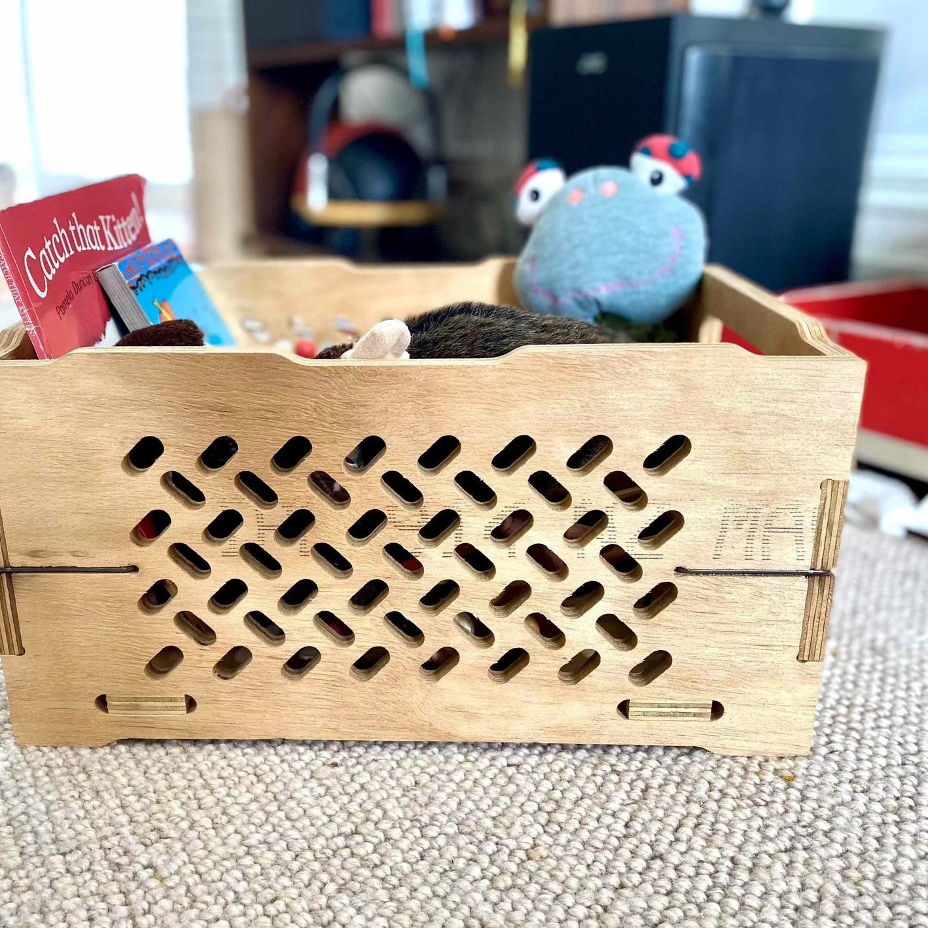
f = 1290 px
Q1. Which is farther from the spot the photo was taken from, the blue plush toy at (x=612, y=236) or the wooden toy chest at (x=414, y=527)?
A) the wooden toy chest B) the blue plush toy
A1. B)

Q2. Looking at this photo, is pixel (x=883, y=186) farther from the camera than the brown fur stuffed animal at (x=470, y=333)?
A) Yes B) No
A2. A)

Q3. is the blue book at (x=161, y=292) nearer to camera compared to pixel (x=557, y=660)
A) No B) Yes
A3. A)

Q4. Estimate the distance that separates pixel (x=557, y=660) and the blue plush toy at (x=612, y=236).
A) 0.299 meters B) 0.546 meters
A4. A)

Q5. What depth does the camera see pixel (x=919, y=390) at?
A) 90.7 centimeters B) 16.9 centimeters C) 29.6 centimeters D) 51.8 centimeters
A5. A)

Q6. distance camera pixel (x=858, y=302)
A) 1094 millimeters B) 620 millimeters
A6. A)

